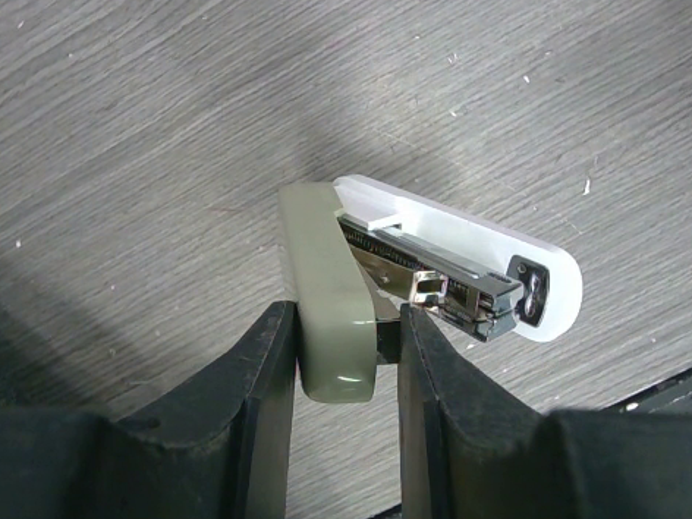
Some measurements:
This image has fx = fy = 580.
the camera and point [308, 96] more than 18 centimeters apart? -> yep
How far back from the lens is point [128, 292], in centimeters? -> 27.0 centimeters
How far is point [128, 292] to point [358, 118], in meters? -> 0.134 meters
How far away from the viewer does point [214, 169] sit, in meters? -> 0.253 meters
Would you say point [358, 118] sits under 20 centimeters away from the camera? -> nope
